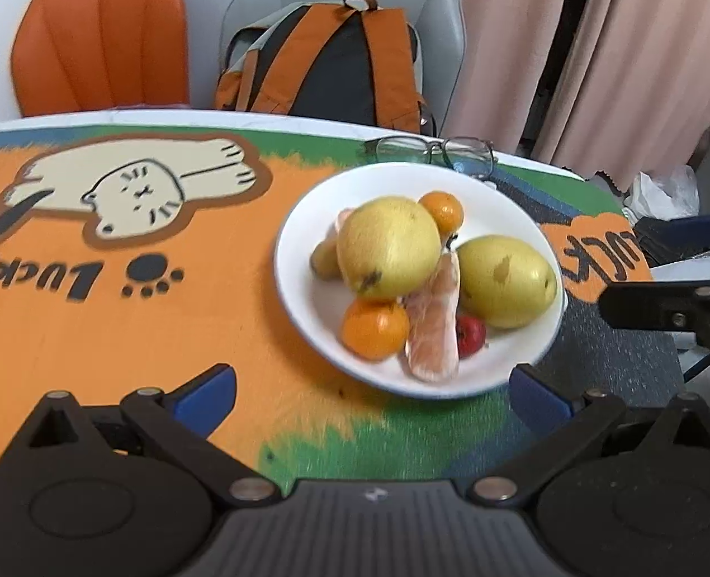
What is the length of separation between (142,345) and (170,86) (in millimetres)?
847

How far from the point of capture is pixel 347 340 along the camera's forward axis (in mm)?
251

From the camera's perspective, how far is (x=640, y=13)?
957mm

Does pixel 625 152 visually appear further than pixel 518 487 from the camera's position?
Yes

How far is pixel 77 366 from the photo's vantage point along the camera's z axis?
25.1 cm

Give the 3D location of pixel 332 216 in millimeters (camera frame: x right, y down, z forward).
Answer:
(-17, -55, 316)

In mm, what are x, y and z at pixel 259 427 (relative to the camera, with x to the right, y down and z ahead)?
(-59, 86, 243)

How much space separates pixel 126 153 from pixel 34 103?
0.70 metres

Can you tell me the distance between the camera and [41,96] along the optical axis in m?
0.73

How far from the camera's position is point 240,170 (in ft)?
1.26

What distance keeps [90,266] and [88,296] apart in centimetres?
3.2

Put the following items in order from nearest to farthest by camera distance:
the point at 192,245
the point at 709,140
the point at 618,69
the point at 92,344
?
the point at 92,344 < the point at 192,245 < the point at 618,69 < the point at 709,140

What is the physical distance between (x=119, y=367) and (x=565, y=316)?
1.120 ft

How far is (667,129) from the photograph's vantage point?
1320 mm

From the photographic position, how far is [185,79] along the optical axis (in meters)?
0.85

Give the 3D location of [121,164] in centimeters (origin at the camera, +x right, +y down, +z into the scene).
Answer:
(-25.5, -13.1, 38.5)

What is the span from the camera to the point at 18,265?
0.972 feet

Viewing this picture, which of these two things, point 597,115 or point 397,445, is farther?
point 597,115

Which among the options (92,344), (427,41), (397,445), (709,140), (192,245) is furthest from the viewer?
(709,140)

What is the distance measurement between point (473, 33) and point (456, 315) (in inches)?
52.59

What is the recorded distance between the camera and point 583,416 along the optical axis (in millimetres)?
80

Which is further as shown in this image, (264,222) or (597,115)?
(597,115)

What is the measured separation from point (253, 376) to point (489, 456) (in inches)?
6.31
